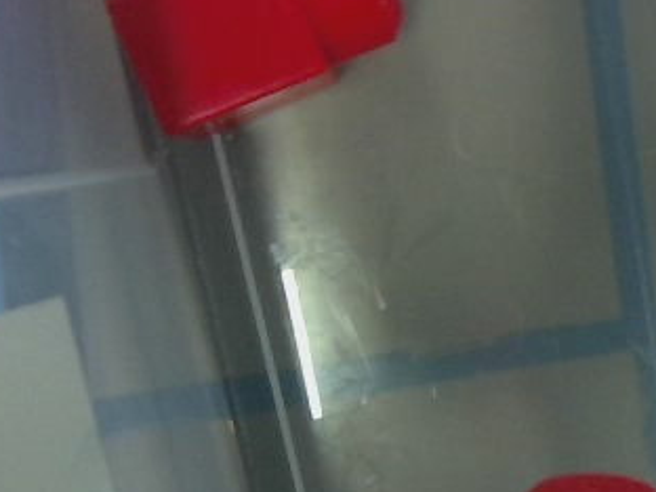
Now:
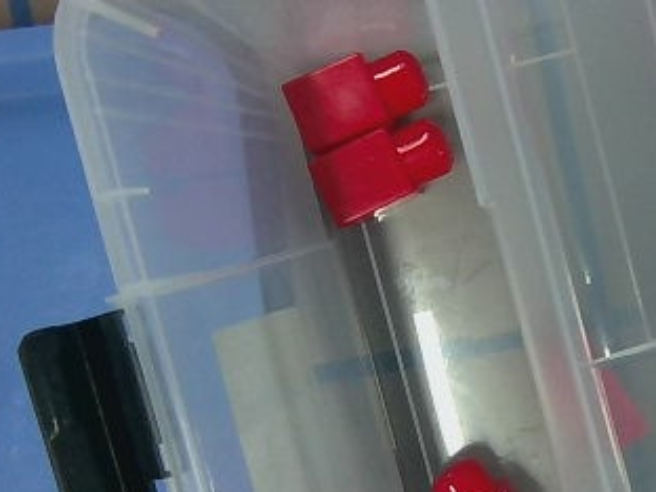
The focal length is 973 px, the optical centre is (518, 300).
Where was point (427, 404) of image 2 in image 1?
[323, 471]
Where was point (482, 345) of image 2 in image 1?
[428, 368]
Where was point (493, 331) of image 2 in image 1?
[449, 343]
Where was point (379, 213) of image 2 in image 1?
[247, 113]
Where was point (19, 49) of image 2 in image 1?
out of view
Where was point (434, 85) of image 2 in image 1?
out of view
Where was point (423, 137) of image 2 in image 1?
out of view
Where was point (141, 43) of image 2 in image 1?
out of view
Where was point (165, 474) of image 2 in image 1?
out of view
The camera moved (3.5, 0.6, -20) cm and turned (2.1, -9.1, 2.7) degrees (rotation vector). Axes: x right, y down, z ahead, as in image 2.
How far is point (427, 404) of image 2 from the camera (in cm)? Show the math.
Match in image 1: (323, 471)
Lens distortion: small
Corrected for the turn = (323, 471) rotated by (-2.1, 9.1, -2.7) degrees = (488, 510)
Shift in y = 510 - 404 = 106 px
Pixels from centre = 510 - 300 = 210 px
Depth = (focal length * move down - pixels from centre * move ahead) / shift = (973 * 0.6 - 210 * (-20)) / 106 = (583.8 - (-4200)) / 106 = 4783.8 / 106 = 45.1 cm
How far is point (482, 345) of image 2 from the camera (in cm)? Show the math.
Match in image 1: (428, 368)
Lens distortion: small
Corrected for the turn = (428, 368) rotated by (-2.1, 9.1, -2.7) degrees = (587, 404)
Shift in x = 587 - 482 = 105 px
Pixels from centre = 587 - 518 = 69 px
Depth = (focal length * move right - pixels from centre * move ahead) / shift = (973 * 3.5 - 69 * (-20)) / 105 = (3405.5 - (-1380)) / 105 = 4785.5 / 105 = 45.6 cm
